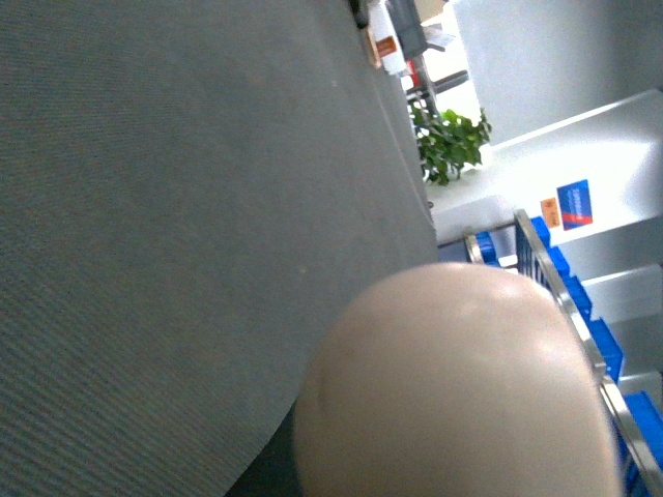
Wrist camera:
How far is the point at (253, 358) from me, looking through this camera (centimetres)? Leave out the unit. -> 22.1
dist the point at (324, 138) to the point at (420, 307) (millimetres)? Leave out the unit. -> 442
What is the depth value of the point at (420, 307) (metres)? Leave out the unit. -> 0.084
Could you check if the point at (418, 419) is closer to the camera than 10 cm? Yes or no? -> Yes
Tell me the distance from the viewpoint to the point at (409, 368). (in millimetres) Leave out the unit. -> 77
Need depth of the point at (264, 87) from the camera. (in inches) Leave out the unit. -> 14.4
